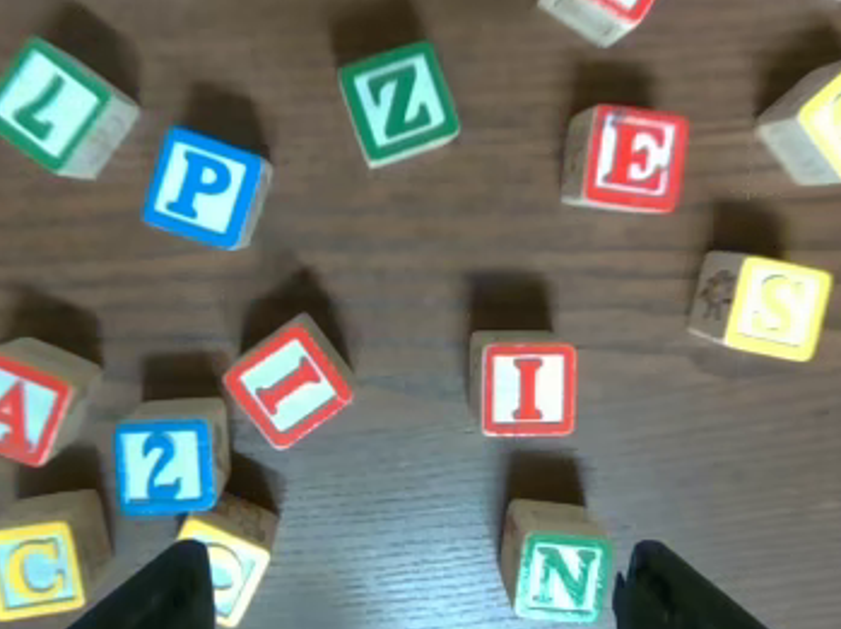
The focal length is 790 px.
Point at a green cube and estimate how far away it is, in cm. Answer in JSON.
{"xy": [396, 92], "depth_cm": 23.7}
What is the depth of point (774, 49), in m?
0.272
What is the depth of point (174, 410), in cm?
25.5
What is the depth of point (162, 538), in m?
0.280
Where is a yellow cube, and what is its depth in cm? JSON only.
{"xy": [44, 550], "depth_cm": 24.7}
